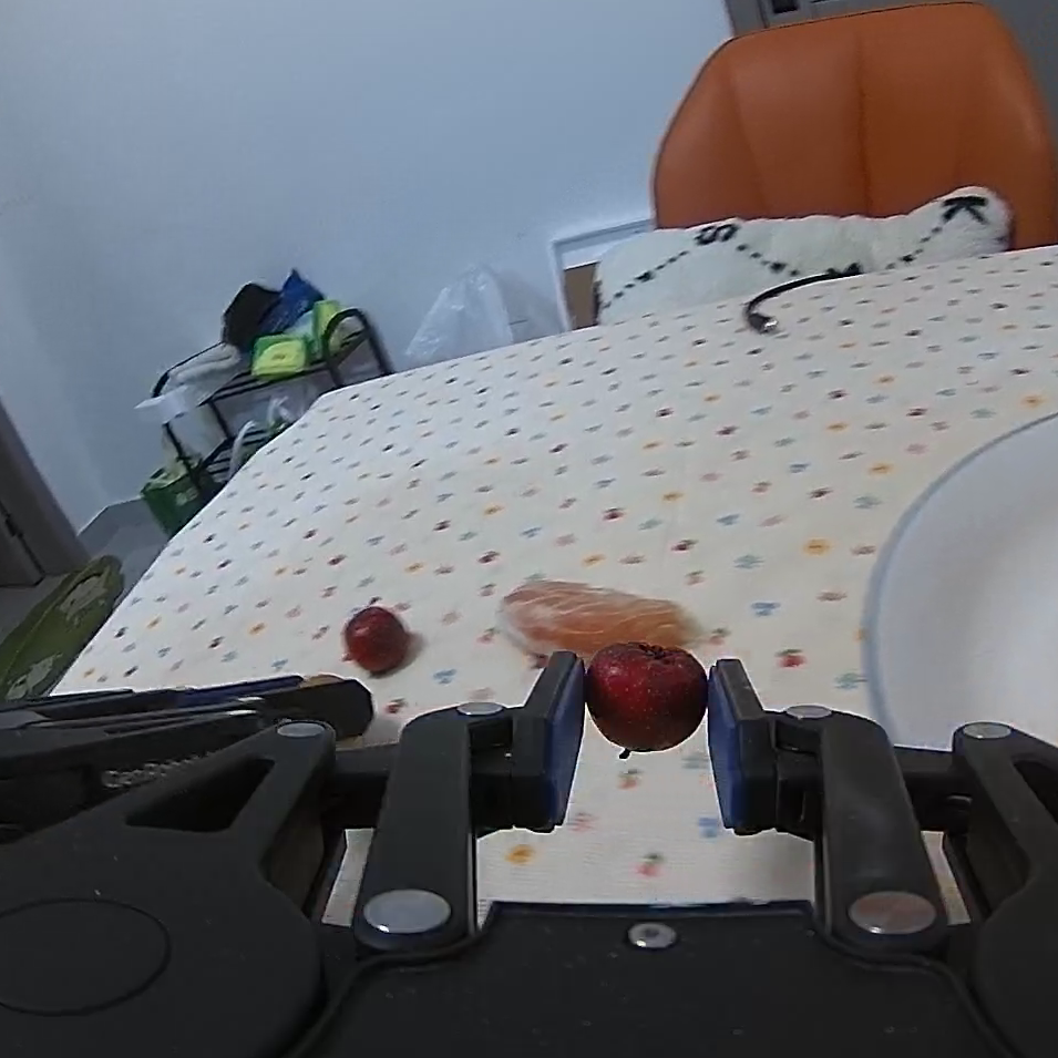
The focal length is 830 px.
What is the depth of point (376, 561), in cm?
37.0
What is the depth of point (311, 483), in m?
0.47
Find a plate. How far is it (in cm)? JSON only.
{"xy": [1000, 567], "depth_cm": 23.1}
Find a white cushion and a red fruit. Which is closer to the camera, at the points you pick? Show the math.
White cushion: at (729, 257), depth ≈ 84.7 cm
Red fruit: at (643, 692), depth ≈ 12.5 cm
Comparison: 12.5 < 84.7
Closer to the camera: red fruit
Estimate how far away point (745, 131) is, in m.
0.90
